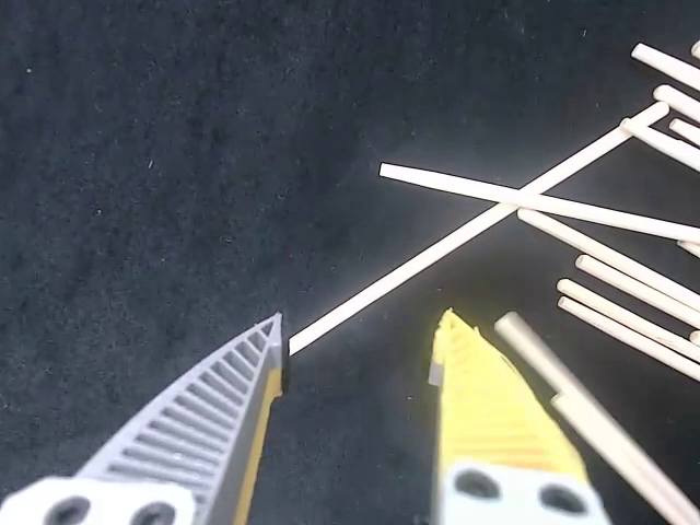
### How far back from the lens is the slanted stick @ (436, 256)?
About 18.9 cm

### Along the viewing direction, how far away is the spot at (435, 164)?
About 18.6 cm

### Estimate how far from the lens the spot at (655, 509) is.
About 19.7 cm

### Estimate how far from the lens the spot at (506, 81) is.
About 18.3 cm

